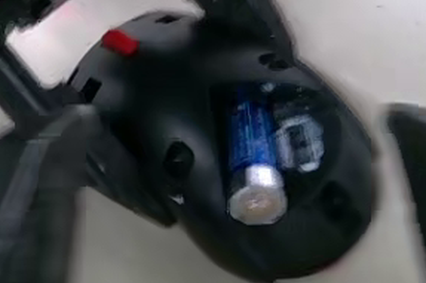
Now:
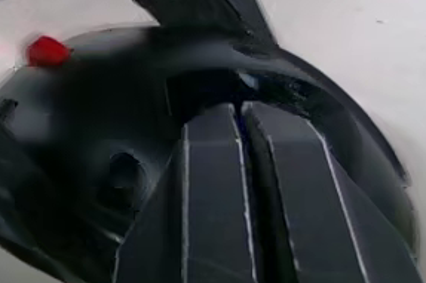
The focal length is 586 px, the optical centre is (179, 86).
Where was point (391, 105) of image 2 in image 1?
[377, 85]
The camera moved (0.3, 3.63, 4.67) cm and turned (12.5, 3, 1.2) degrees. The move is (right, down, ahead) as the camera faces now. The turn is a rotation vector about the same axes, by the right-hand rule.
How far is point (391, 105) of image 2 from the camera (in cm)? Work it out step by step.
In image 1: (377, 85)
Lens distortion: small
Corrected for the turn = (377, 85) rotated by (-12.5, -3, -1.2) degrees = (349, 210)
Parallax in y = 210 - 105 = 105 px
Pixels from centre = 210 - 86 = 124 px
Depth = (focal length * move down - pixels from centre * move ahead) / parallax = (586 * 3.63 - 124 * 4.67) / 105 = (2127.18 - 579.08) / 105 = 1548.1 / 105 = 14.7 cm
